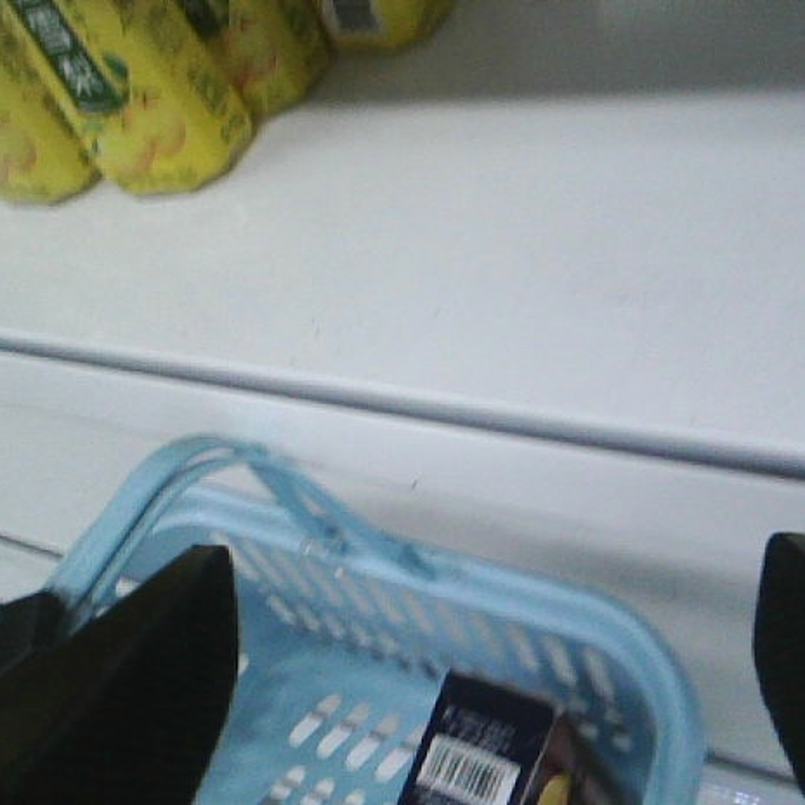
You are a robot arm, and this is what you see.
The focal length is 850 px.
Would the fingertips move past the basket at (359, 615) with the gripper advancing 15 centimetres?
No

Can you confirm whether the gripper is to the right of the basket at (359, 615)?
Yes

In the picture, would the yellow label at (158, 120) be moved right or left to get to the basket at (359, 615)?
Right

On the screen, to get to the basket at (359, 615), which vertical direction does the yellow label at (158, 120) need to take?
Down

